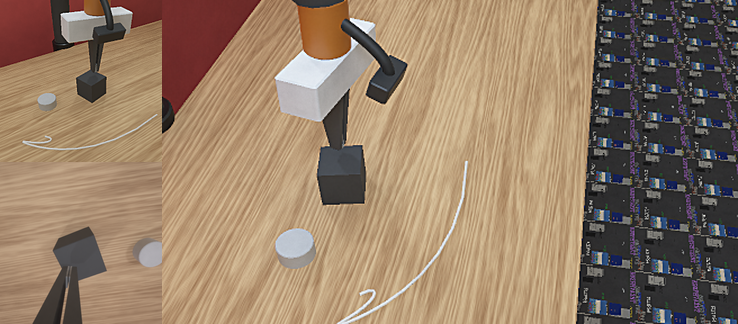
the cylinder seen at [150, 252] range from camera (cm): 18.0
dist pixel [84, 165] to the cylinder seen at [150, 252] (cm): 16.6
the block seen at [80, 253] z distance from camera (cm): 13.9
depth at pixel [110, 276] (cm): 21.9
